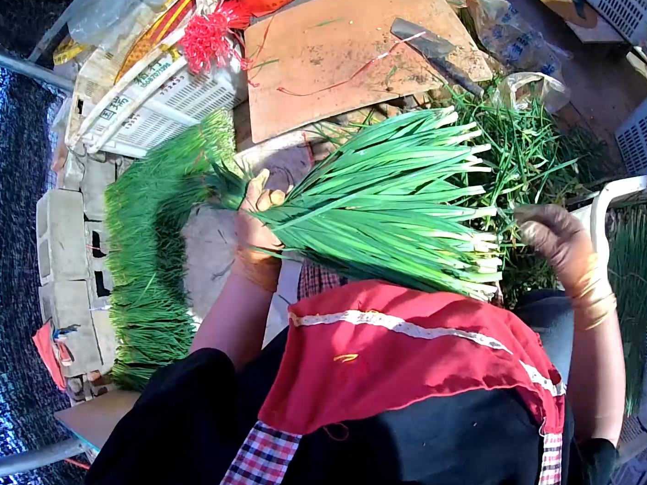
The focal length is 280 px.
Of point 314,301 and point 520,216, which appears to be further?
point 520,216

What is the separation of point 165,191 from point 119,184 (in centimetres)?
35.8

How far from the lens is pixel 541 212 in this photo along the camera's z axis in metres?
0.25

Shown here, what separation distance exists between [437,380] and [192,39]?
73.8cm

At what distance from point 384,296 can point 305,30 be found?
2.238 ft

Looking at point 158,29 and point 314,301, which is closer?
point 314,301

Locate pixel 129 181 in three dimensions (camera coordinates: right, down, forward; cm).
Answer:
(-83.1, -26.4, 99.0)

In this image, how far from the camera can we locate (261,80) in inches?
23.75

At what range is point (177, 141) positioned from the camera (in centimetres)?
89.0

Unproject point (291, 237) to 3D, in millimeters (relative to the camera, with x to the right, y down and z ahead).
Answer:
(-40, -6, 350)

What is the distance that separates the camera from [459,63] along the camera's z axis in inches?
17.46

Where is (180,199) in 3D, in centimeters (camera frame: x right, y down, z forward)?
(-50.6, -15.2, 90.4)

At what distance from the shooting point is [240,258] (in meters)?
0.36

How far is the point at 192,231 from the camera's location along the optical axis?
3.104 feet

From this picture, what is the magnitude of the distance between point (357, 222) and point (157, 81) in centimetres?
73.6

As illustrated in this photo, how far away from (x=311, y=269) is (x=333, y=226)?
0.09 metres

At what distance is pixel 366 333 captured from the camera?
0.18 meters

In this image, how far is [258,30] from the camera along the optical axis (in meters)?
0.62

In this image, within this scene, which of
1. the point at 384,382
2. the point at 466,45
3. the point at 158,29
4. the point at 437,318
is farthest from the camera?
the point at 158,29

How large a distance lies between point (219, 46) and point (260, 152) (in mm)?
399

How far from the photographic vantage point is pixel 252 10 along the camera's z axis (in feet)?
2.04

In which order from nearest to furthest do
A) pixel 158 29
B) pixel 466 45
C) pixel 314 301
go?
pixel 314 301
pixel 466 45
pixel 158 29
